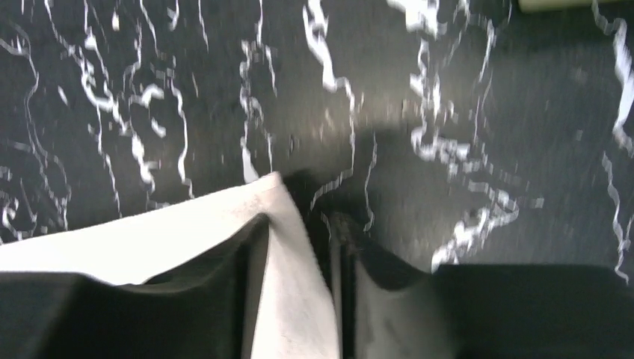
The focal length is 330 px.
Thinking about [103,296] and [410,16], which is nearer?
[103,296]

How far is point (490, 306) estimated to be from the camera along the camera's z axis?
0.105 ft

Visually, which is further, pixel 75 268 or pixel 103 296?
pixel 75 268

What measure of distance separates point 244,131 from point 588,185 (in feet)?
0.617

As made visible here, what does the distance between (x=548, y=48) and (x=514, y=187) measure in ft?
0.234

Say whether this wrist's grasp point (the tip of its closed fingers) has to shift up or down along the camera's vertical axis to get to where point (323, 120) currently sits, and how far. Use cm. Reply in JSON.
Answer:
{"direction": "up", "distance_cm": 5.2}

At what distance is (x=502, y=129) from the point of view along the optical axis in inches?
6.65

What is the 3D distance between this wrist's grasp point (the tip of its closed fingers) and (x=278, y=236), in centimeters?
3.6

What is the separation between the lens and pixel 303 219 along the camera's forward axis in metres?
0.192

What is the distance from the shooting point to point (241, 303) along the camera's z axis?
0.093 metres

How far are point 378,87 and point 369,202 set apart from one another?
64mm

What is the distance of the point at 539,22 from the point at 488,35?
0.024 m

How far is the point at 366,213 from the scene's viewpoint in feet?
0.609

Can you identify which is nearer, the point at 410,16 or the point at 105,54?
the point at 410,16

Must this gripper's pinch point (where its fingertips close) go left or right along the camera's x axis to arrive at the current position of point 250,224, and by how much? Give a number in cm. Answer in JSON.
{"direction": "left", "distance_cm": 1.8}

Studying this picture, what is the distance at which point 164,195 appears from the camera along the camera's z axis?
204 millimetres

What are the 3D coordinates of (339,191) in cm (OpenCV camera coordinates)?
(1.2, 0.5, 18.6)

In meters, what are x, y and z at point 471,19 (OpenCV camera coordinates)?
(0.079, -0.084, 0.164)

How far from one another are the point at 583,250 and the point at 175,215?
9.08 inches

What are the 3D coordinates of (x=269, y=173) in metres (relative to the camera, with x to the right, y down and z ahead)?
(-0.028, -0.005, 0.190)

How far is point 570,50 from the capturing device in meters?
0.159

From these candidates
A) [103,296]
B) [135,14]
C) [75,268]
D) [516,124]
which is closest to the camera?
[103,296]

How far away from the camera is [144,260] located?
0.201 m

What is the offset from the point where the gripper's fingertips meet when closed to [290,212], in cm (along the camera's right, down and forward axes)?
(-0.7, -0.1, 3.7)

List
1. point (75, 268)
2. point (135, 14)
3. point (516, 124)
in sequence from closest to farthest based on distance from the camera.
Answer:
point (516, 124), point (135, 14), point (75, 268)

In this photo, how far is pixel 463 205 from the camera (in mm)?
177
